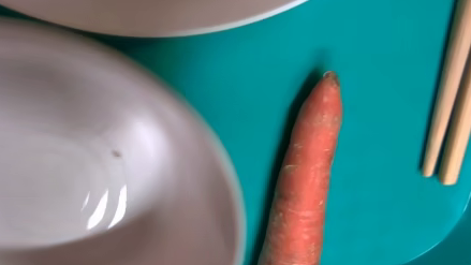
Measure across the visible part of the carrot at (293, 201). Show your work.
True size ≈ 1.9 cm
Endpoints: (275, 199), (324, 206)
Size in the image = √((324 − 275)² + (206 − 199)²) = 49 px
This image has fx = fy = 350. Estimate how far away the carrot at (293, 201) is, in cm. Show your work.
Distance from the camera = focal length × true size ÷ size in the image = 350 × 1.9 ÷ 49 = 13.6 cm
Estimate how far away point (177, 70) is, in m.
0.12
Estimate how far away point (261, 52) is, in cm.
12.0
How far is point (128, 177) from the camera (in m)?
0.13
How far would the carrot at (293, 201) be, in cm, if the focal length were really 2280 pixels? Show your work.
Distance from the camera = focal length × true size ÷ size in the image = 2280 × 1.9 ÷ 49 = 88.4 cm
